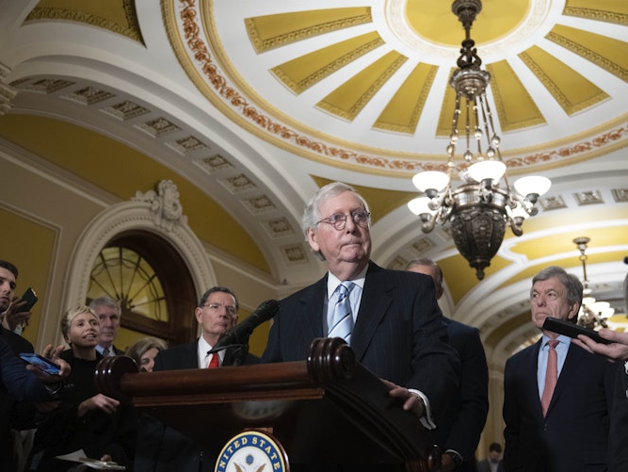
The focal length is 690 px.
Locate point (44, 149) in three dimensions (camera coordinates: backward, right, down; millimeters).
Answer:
(-6560, -2524, -810)

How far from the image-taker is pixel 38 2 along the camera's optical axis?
197 inches

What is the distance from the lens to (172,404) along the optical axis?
1.26 metres

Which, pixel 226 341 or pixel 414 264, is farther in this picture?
pixel 414 264

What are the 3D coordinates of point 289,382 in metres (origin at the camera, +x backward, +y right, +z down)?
(-1.11, -0.04, 0.24)

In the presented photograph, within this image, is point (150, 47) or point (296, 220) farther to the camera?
point (296, 220)

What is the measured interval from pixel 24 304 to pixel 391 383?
2.37 m

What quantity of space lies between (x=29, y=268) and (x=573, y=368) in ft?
16.3

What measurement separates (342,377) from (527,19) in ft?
19.8

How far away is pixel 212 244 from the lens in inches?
340

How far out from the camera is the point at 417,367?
1.58 m

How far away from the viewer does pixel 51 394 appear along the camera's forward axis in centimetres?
241

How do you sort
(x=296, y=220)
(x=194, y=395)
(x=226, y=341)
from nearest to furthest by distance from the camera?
(x=194, y=395) < (x=226, y=341) < (x=296, y=220)

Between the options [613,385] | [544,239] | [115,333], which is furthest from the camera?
[544,239]

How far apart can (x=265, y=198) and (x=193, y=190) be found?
0.88 meters

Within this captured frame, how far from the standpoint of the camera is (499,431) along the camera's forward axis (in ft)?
51.3

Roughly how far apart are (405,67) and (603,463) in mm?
5243

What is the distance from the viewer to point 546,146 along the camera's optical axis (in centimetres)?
784

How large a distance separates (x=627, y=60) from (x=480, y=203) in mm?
2516

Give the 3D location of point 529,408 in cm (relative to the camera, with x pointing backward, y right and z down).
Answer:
(-275, 88, 70)

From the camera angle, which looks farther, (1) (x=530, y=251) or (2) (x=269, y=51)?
(1) (x=530, y=251)

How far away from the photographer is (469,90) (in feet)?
19.5

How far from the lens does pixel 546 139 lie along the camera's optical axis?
7.80 m
